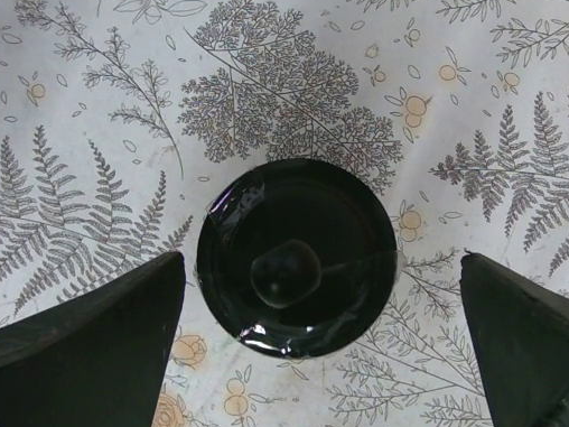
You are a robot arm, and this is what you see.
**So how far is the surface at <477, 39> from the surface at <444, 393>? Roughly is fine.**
19 cm

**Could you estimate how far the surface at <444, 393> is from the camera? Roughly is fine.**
25 cm

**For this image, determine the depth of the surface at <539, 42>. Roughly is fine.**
24 cm

